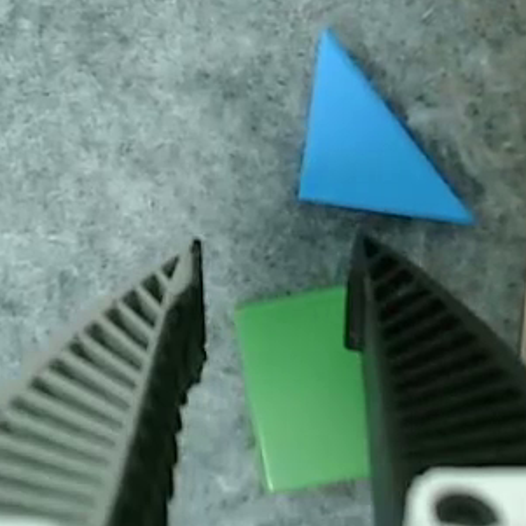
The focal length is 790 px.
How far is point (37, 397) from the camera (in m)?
0.095
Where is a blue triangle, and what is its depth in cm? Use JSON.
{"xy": [364, 165], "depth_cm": 15.5}
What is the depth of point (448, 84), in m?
0.165
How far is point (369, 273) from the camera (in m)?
0.121
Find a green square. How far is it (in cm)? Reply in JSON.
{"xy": [306, 399], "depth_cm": 15.0}
